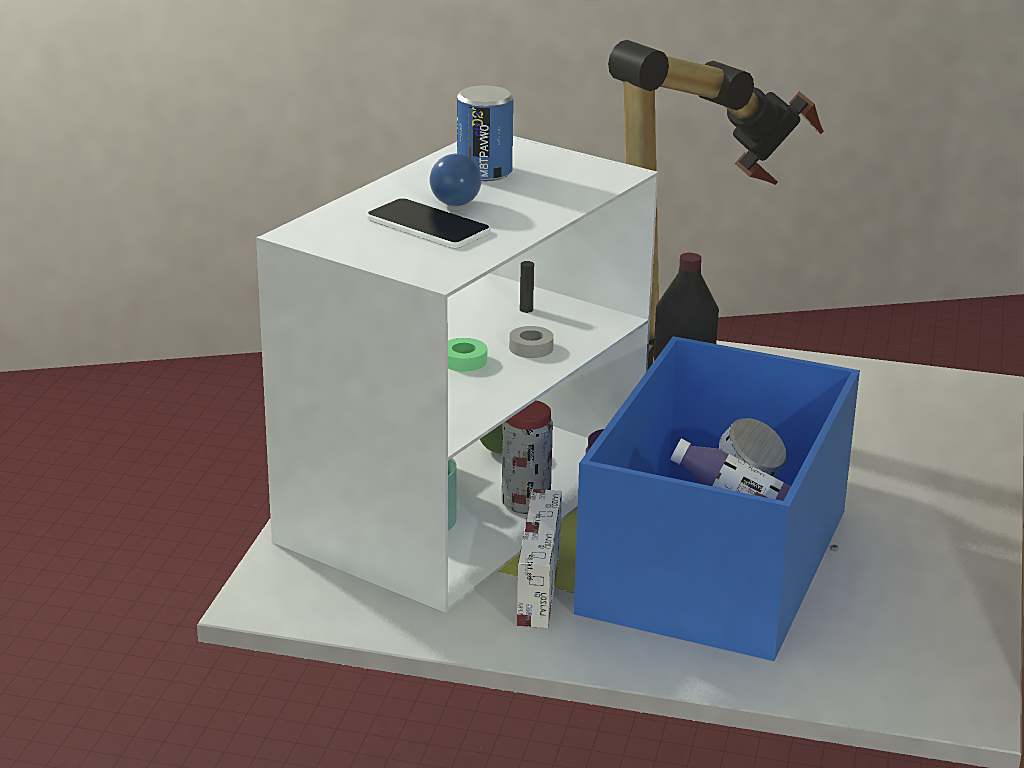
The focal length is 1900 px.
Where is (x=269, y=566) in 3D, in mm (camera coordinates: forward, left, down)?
(2492, 317, 239)

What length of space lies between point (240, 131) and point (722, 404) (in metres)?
2.30

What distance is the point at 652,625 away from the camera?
2.36 metres

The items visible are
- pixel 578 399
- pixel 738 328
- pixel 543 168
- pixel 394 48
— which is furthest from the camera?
pixel 738 328

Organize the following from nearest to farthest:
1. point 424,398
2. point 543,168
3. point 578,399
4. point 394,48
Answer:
point 424,398, point 543,168, point 578,399, point 394,48

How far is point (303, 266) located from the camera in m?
2.31

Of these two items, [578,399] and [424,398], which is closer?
[424,398]

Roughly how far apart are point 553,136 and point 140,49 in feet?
3.41

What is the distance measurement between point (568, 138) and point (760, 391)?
2302 millimetres

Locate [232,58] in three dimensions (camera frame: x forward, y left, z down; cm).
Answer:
(453.0, 66.5, -77.4)

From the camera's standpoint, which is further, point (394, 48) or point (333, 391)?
point (394, 48)

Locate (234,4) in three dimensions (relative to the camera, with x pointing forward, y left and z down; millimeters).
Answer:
(4472, 652, -891)

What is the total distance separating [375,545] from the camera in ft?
7.97

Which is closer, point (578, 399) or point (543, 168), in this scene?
point (543, 168)

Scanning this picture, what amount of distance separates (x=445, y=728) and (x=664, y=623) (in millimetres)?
1257

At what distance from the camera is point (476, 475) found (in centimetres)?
269.8

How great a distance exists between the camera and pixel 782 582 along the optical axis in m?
2.27

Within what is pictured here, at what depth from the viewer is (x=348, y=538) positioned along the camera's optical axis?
2.45 metres

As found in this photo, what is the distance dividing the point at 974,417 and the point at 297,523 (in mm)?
1065

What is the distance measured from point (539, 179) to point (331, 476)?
48.3cm

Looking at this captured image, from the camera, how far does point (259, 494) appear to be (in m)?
4.26

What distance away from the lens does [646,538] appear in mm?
2312

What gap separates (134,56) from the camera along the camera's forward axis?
4.48m
